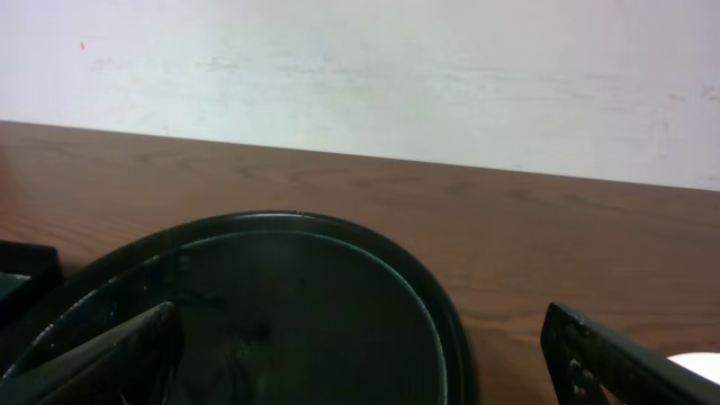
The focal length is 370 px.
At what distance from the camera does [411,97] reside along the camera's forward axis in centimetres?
56.2

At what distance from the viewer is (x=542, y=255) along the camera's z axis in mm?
386

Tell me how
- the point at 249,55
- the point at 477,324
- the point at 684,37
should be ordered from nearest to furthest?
the point at 477,324 < the point at 684,37 < the point at 249,55

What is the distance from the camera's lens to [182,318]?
312 millimetres

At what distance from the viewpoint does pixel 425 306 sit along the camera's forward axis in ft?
1.042

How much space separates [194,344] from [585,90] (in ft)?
1.834

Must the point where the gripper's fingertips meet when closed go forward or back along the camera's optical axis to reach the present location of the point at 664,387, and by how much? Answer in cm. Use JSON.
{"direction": "back", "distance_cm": 3.5}

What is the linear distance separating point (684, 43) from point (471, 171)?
295 millimetres

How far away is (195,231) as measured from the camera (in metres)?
0.405

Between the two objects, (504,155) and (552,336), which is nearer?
(552,336)

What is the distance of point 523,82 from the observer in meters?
0.513

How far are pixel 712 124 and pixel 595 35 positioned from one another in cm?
19.9

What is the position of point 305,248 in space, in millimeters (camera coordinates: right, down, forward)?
(-55, 51, 394)

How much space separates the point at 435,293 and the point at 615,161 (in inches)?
15.78

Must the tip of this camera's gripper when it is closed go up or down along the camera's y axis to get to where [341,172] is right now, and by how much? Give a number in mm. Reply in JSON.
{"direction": "up", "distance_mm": 78}

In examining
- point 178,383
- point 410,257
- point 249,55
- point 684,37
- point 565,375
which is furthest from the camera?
point 249,55

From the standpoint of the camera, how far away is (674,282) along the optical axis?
13.78 inches

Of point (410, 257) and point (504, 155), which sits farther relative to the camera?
point (504, 155)

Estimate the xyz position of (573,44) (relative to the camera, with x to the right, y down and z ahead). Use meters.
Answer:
(0.285, -0.206, 0.477)

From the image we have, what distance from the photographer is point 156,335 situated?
0.083 metres

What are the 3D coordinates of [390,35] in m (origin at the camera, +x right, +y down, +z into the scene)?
(0.050, -0.240, 0.527)

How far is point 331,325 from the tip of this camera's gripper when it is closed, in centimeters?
22.2

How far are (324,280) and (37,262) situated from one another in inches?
10.41

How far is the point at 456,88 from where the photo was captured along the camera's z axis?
0.539 m

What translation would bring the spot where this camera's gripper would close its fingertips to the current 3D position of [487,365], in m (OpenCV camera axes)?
(0.099, 0.089, 0.180)

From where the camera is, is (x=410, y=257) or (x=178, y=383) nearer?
(x=178, y=383)

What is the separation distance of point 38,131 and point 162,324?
2.909ft
